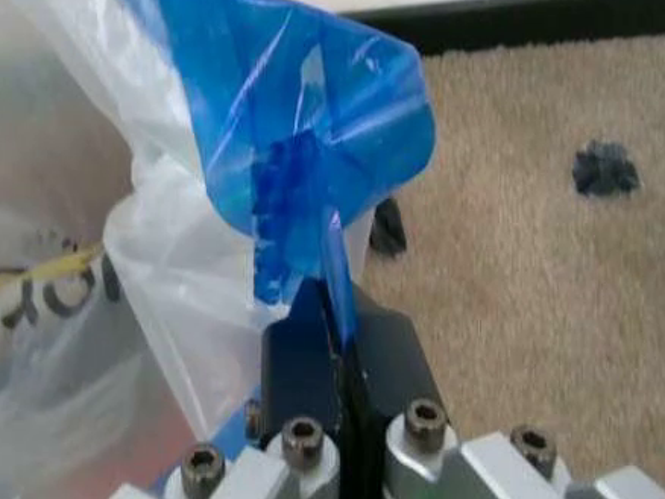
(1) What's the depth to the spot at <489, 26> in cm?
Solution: 57.7
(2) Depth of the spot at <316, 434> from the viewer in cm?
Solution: 8.5
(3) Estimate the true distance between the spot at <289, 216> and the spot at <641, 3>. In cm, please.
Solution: 59.6
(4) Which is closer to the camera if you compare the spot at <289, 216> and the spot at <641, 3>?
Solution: spot at <289, 216>
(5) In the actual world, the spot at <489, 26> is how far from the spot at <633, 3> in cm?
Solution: 14.7
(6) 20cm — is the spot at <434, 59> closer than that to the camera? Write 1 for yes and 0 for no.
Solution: 0
